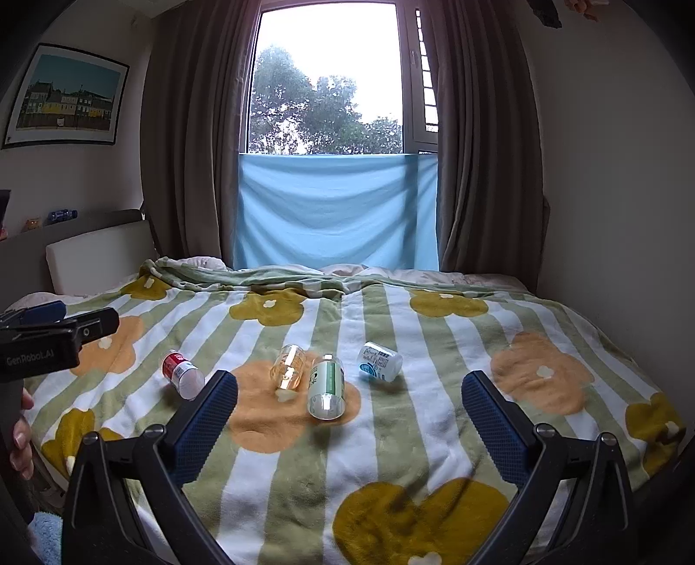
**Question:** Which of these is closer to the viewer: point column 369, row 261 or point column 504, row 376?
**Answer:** point column 504, row 376

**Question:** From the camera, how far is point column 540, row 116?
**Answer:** 84.3 cm

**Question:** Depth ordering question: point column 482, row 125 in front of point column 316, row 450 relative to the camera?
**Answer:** no

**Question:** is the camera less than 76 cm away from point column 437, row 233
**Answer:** no

